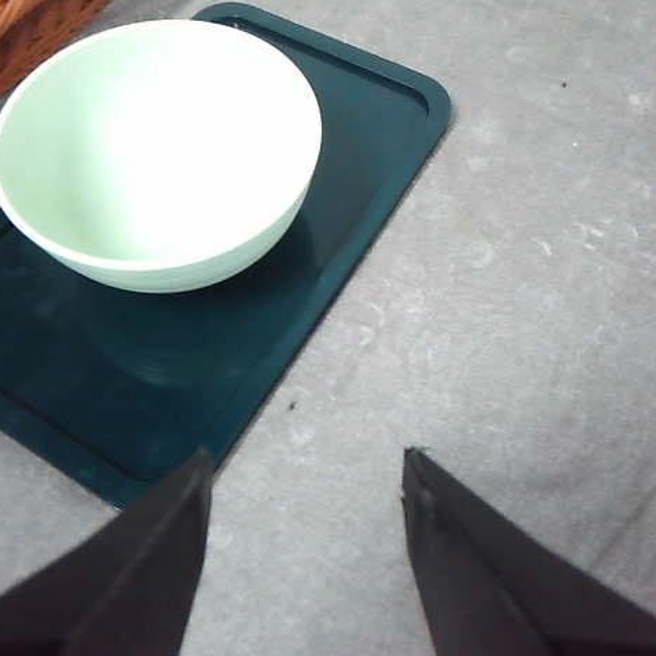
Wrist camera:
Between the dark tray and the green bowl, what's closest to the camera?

The dark tray.

